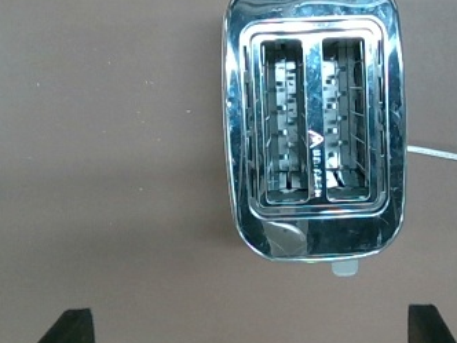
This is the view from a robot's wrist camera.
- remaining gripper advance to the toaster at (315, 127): 0.30 metres
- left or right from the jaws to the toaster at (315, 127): right
